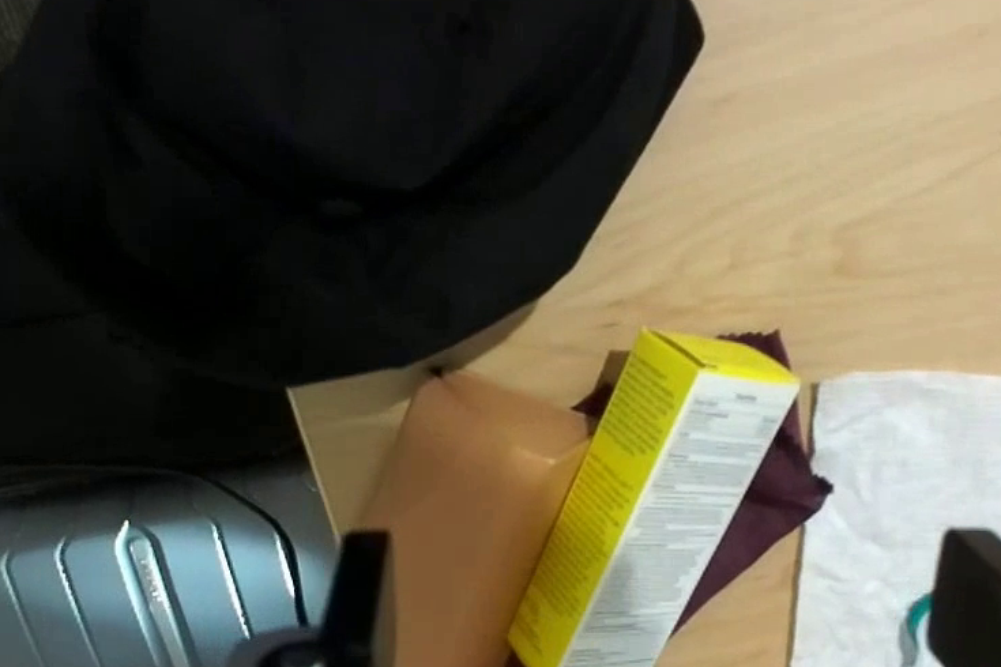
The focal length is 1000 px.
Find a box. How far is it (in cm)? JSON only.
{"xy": [703, 399], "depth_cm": 31.4}
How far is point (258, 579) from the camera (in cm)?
100.9
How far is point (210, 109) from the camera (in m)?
0.268
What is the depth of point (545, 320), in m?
0.364
